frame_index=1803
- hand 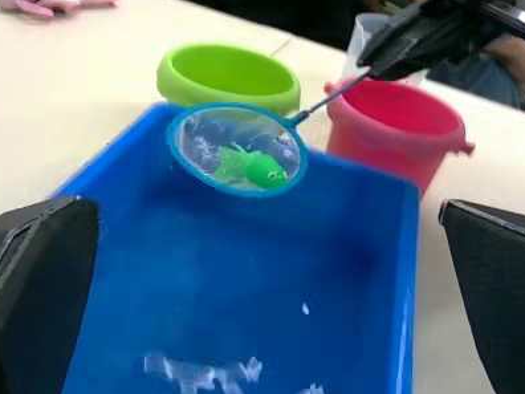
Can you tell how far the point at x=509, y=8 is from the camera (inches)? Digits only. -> 12.4
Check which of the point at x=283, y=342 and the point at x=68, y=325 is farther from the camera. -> point at x=283, y=342
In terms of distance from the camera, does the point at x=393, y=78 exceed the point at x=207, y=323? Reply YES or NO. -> YES
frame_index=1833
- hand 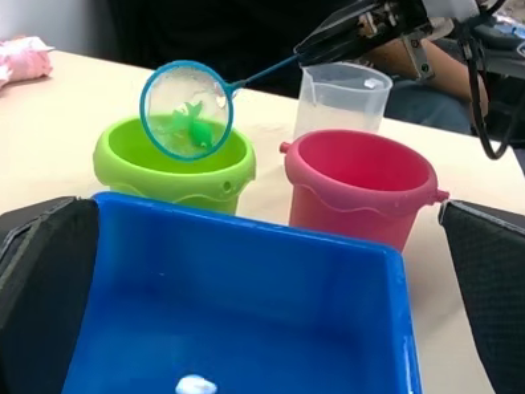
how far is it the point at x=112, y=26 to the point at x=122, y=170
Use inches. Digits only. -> 35.0
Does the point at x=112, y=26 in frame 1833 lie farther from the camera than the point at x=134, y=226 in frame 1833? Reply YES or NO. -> YES
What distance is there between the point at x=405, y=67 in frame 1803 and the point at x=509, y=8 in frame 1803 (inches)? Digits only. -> 2.8
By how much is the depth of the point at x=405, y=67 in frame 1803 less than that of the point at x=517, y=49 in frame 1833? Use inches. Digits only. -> 35.7
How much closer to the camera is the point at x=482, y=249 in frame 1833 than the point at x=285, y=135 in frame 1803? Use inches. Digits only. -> 8.8
